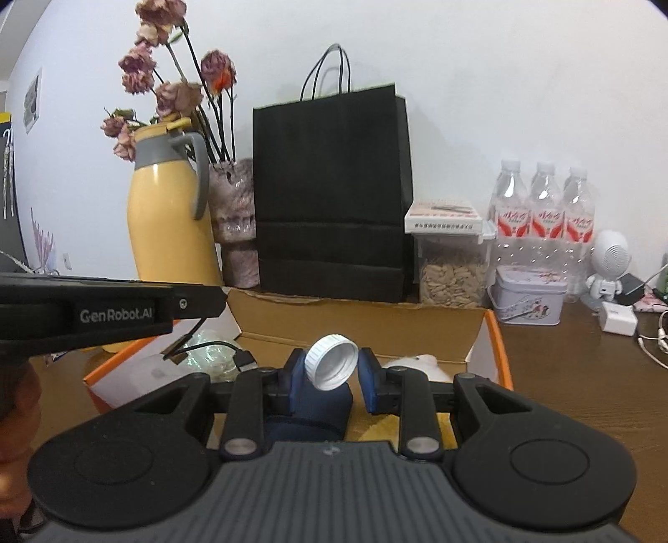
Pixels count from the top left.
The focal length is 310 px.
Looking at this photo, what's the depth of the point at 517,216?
412 millimeters

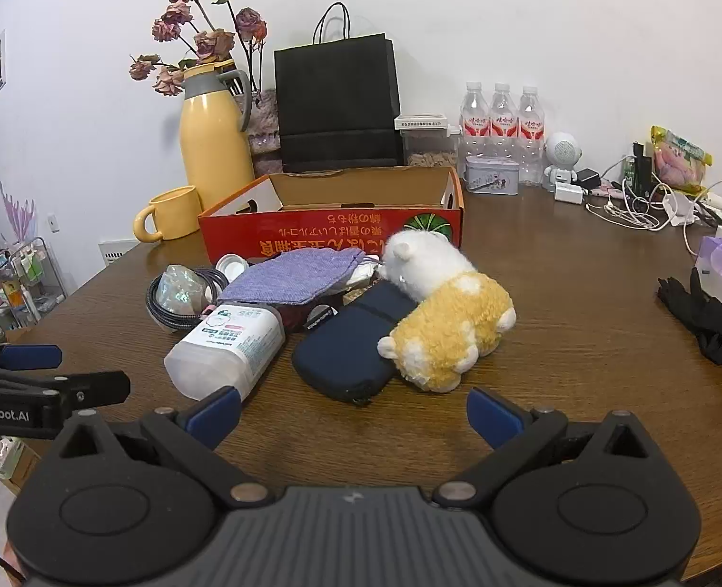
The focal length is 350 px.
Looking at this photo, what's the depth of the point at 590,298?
322 millimeters

